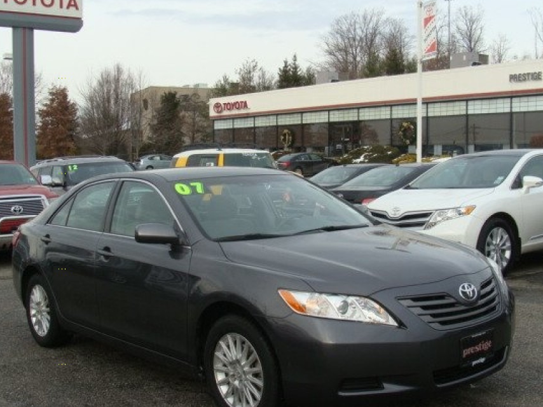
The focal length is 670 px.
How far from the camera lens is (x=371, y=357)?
3.53m

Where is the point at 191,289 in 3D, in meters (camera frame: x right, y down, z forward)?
(-0.50, 0.54, 4.19)

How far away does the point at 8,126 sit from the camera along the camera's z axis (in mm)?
53255

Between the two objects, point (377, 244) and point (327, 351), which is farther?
point (377, 244)

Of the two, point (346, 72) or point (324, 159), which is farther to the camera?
point (346, 72)

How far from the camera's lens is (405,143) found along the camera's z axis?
122ft

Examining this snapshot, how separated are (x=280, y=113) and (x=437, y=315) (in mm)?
42734

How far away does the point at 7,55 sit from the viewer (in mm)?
31209

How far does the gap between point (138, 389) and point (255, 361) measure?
4.38ft

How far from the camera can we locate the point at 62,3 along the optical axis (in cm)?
2693

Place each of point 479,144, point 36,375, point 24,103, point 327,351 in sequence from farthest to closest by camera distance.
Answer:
point 479,144, point 24,103, point 36,375, point 327,351

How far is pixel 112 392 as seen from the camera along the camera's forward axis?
4.74 meters

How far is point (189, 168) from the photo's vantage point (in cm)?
535

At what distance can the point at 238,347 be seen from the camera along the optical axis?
394 centimetres

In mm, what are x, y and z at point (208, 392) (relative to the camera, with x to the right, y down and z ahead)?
(-431, 1288, 4576)

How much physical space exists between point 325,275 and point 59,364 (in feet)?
9.11

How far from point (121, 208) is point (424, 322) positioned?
2.57 m

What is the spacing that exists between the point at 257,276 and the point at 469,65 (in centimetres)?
3589

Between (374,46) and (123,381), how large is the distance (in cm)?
7505

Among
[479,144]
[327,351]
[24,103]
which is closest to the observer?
[327,351]

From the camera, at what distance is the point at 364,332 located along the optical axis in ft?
11.6

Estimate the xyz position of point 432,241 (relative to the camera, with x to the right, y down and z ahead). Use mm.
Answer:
(1113, 266, 4678)
